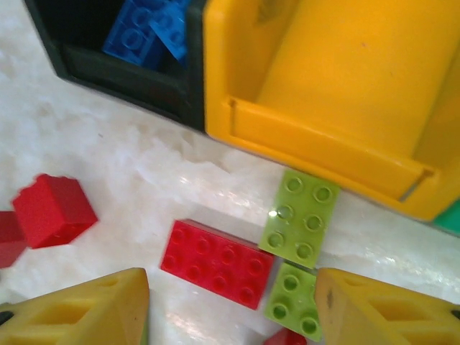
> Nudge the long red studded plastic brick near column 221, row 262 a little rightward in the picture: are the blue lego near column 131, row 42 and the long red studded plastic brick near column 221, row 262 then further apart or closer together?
further apart
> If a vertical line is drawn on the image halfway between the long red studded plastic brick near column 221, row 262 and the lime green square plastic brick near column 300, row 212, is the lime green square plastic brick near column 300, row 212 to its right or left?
right
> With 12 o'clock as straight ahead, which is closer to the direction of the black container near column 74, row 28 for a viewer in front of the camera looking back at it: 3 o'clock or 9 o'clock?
3 o'clock
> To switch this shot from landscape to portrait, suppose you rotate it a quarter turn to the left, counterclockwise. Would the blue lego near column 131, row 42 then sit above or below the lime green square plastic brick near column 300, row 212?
below
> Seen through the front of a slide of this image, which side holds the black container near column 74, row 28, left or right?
left
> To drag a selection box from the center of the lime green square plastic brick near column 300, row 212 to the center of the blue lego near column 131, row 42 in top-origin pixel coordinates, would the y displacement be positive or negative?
negative
